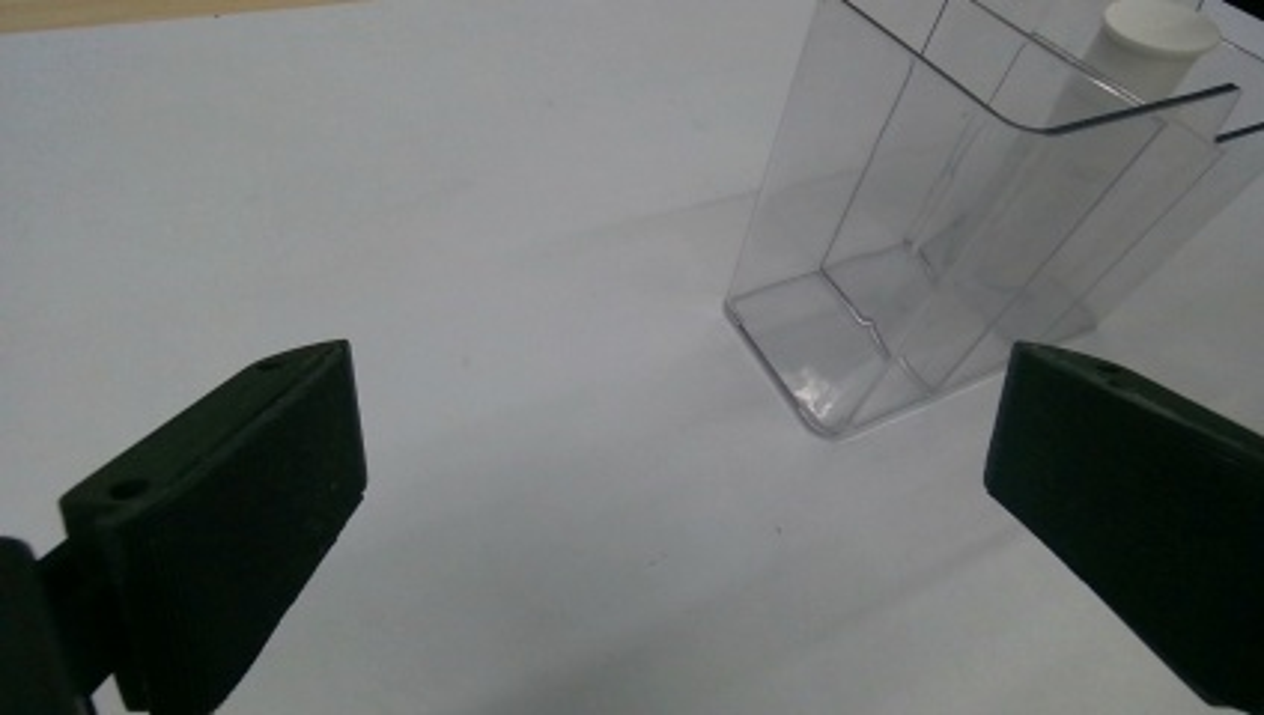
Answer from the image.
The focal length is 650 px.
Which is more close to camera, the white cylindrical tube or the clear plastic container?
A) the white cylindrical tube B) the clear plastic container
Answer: B)
